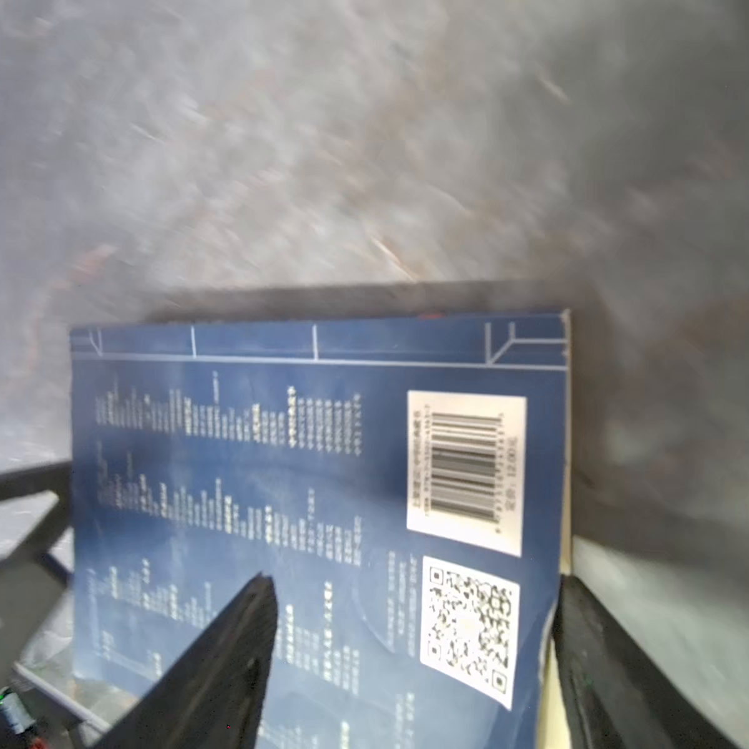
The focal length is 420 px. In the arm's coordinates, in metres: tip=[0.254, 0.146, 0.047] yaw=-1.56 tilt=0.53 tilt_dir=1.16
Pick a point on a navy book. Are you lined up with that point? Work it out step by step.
Navy book: pixel (340, 456)
Going straight down, the gripper lands at: (424, 573)
Error right in the image ~ -0.028 m
Error up in the image ~ 0.021 m
Image right, in the arm's axes = (cos(yaw), sin(yaw)) = (cos(-1.56), sin(-1.56)) = (0.011, -1.000)
Image up, in the arm's axes = (-sin(yaw), cos(yaw)) = (1.000, 0.011)
Move = error right * image right + error up * image up = -0.028 * (0.011, -1.000) + 0.021 * (1.000, 0.011) = (0.021, 0.028) m
New position = tip + move = (0.254, 0.146) + (0.021, 0.028) = (0.275, 0.174) m
Length of the move = sqrt(0.021**2 + 0.028**2) = 0.035 m
Lined up (within 0.02 m)? 0.035 >= 0.02, so no
